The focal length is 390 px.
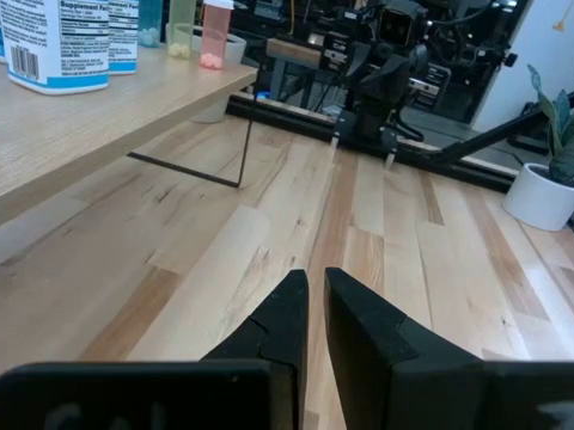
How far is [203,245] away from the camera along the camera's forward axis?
37.9 centimetres

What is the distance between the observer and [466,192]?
0.684 metres

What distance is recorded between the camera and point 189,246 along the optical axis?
37.2cm

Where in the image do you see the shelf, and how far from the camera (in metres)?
[73,133], 0.184 metres

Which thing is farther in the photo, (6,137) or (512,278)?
(512,278)

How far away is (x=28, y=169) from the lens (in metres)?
0.147

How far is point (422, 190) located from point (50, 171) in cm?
58.4

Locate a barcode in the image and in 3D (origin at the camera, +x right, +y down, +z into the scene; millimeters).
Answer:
(19, 57), at (-150, -88, 212)

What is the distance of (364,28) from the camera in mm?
535

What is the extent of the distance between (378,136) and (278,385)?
2.385 ft

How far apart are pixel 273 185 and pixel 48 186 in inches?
15.25

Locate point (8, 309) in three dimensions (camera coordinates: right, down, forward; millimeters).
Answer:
(-194, 66, 263)

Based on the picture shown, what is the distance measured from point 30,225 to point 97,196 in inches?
3.04

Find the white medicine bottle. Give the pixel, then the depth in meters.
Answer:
[57, 49], 0.211 meters

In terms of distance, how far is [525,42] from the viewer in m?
3.701

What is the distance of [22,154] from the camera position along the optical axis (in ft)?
0.511

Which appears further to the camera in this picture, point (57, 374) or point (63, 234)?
point (63, 234)

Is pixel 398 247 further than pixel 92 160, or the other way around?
pixel 398 247

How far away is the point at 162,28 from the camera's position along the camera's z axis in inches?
16.60

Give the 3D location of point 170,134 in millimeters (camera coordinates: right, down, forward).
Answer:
(-183, -126, 602)
